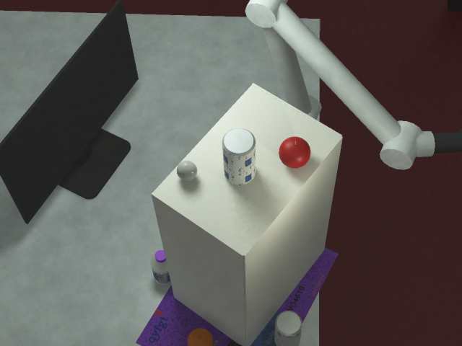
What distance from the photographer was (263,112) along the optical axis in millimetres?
1791

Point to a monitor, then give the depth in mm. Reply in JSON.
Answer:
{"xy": [73, 122], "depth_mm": 2202}

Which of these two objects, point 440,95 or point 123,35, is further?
point 440,95

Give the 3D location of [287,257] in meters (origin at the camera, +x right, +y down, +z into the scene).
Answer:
(0.133, 0.199, 1.925)

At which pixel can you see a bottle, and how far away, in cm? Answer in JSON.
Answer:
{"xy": [160, 268], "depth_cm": 211.4}

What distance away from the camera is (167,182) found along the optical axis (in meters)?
1.71

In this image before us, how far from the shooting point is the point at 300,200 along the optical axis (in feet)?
5.72

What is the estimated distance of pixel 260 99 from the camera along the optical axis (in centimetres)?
181.0

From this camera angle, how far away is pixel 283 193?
1.69 metres

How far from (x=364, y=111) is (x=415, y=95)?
178.0 centimetres

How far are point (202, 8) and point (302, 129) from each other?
89.01 inches

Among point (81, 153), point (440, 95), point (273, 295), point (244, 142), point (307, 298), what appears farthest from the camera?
point (440, 95)

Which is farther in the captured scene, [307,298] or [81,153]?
[81,153]

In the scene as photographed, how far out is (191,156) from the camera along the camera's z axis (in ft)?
5.71

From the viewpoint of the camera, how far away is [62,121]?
2.15 m

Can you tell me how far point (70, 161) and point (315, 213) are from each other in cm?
75.0

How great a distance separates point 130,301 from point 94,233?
233 millimetres

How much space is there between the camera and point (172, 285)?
210.4 cm

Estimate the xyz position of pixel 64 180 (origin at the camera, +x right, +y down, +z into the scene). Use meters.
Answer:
(-0.479, 0.022, 2.359)
